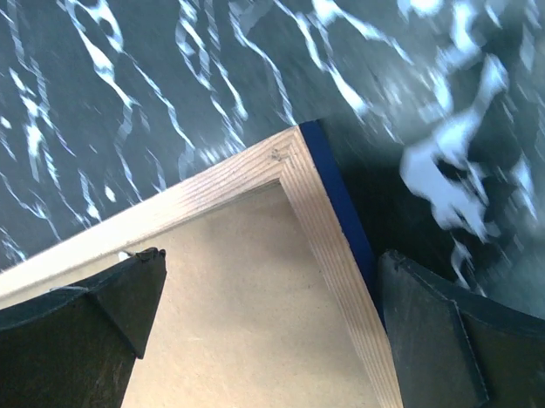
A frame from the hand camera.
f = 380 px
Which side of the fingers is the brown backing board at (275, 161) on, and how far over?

right: 3 millimeters

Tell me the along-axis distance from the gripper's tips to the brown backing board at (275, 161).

approximately 25 millimeters

